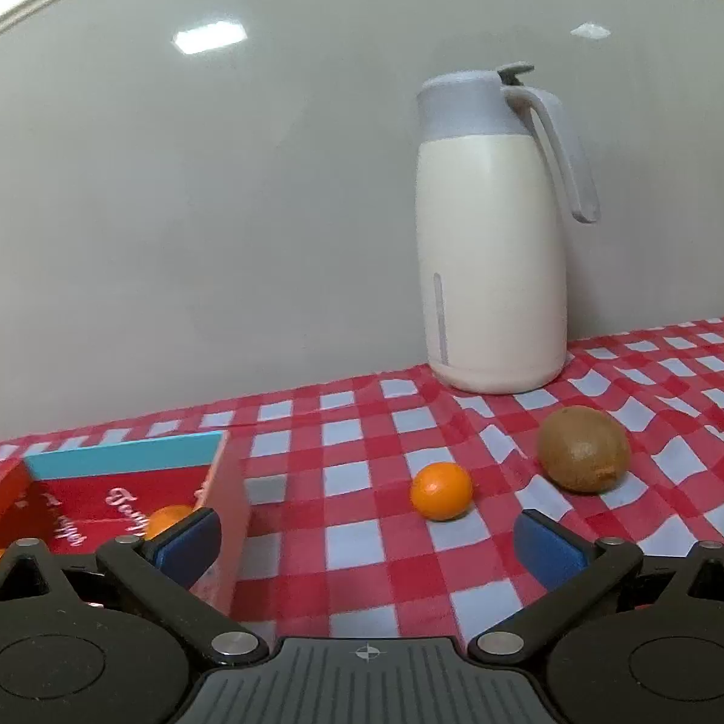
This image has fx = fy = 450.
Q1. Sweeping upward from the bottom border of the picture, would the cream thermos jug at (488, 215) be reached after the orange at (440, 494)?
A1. yes

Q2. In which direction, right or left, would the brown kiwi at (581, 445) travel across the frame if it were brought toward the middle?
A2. left

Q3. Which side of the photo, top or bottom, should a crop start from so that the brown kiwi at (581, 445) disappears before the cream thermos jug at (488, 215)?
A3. bottom

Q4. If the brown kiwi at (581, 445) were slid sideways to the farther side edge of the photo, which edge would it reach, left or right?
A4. left

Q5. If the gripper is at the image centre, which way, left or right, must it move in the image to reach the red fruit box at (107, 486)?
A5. left

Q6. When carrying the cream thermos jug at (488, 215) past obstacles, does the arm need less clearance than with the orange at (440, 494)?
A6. no

